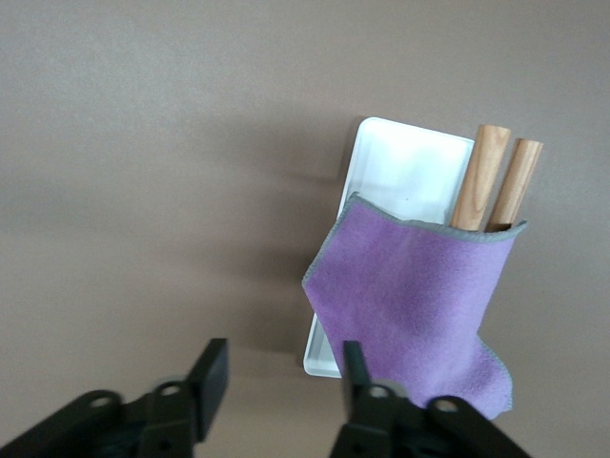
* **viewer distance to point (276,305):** 33.8 cm
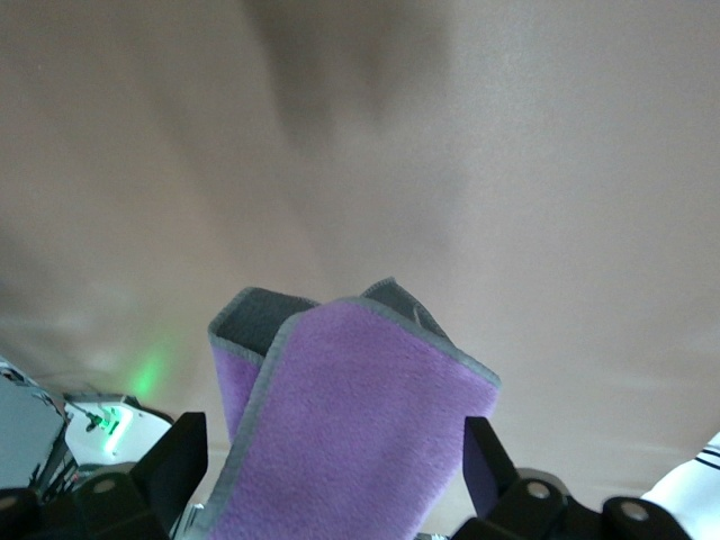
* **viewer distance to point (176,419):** 83.9 cm
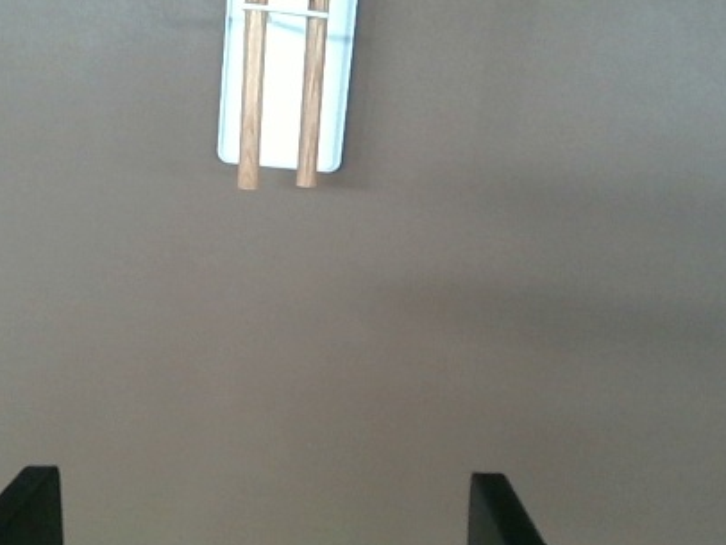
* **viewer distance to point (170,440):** 66.2 cm
